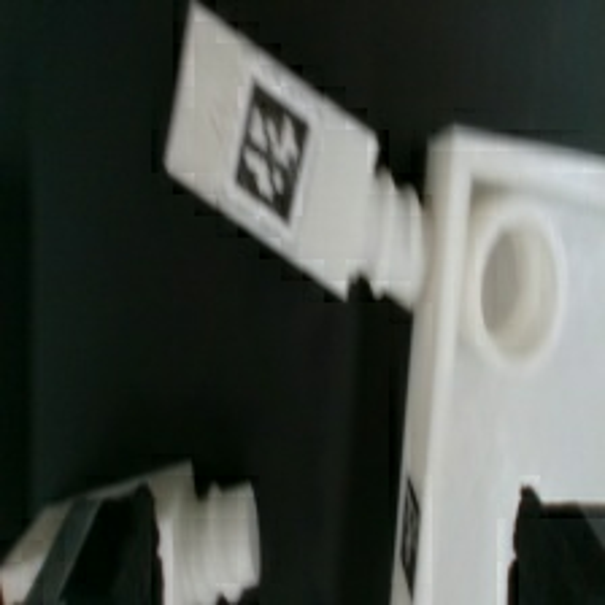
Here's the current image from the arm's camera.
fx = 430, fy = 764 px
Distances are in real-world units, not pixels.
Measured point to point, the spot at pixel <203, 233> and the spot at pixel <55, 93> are 63 millimetres apart.
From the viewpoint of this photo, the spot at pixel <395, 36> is 161 millimetres away.
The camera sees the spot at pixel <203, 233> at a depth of 168 millimetres.
